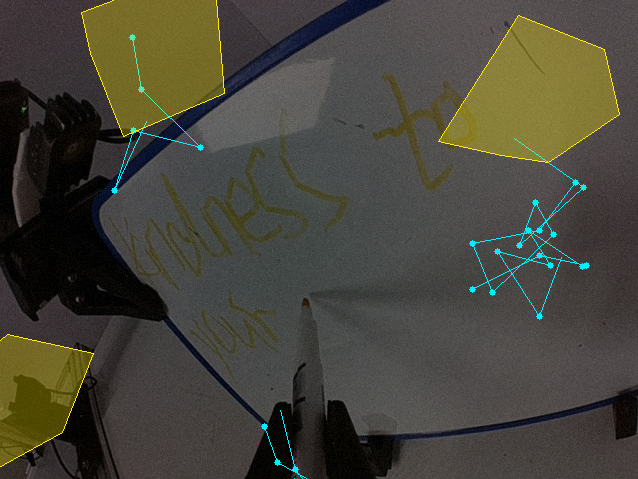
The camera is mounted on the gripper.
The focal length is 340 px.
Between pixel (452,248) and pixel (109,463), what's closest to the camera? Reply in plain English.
Pixel (452,248) is nearer.

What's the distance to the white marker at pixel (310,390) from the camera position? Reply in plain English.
Roughly 10.0 cm from the viewpoint.

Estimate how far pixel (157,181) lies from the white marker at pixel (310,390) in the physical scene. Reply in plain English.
roughly 11.0 cm

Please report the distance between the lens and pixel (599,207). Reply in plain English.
9.5 cm.

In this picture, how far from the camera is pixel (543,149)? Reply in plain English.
It's 9.3 cm away.

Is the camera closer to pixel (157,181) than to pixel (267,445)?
Nope

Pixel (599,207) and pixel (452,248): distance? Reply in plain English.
Around 6.0 cm.

